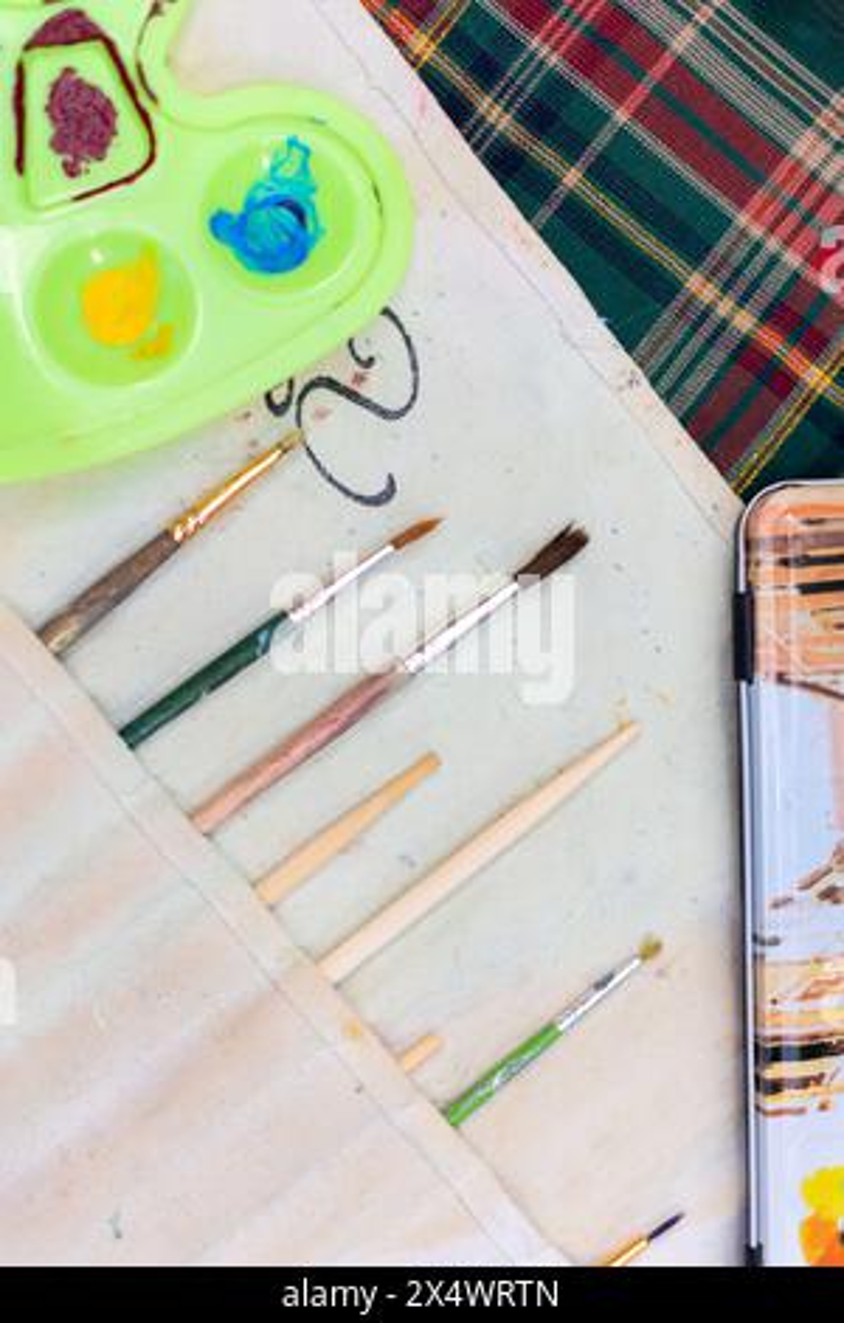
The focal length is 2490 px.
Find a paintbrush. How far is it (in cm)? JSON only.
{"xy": [378, 688], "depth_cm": 55.4}
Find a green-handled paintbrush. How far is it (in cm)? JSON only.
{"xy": [257, 643], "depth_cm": 55.0}
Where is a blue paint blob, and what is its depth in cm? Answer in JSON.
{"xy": [274, 215], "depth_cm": 54.9}
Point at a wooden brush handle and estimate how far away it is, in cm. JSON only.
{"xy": [471, 859], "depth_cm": 55.4}
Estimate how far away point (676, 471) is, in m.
0.570
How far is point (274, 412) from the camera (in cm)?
55.8
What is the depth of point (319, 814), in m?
0.555
